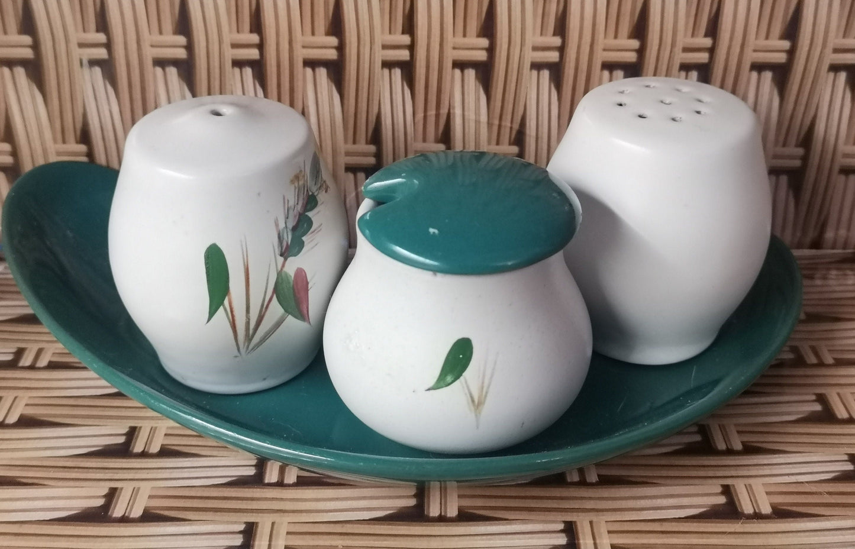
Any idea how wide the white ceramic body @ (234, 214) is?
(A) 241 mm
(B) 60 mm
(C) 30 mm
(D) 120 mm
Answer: B
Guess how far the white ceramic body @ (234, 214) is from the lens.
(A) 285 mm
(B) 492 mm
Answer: A
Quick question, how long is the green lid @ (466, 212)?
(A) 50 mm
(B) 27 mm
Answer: A
